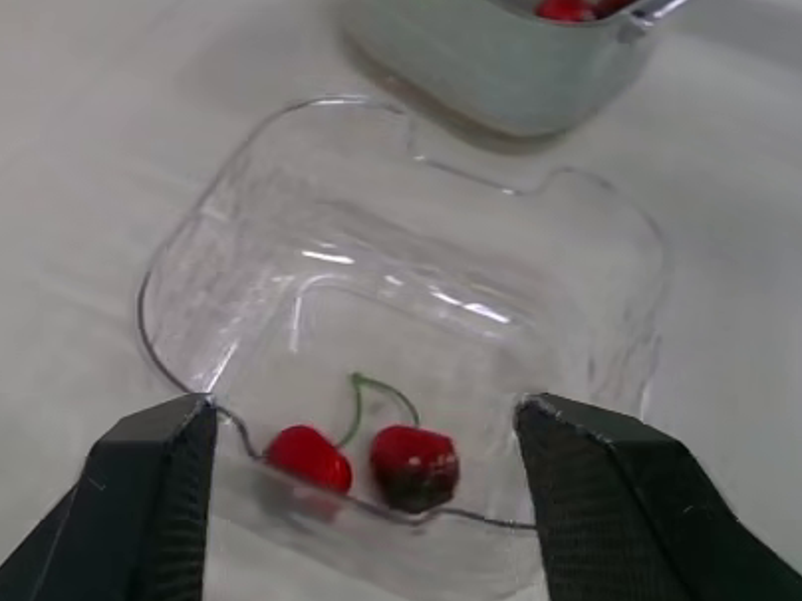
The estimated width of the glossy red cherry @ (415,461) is 2.9 cm.
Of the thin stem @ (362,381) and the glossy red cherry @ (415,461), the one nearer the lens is the glossy red cherry.
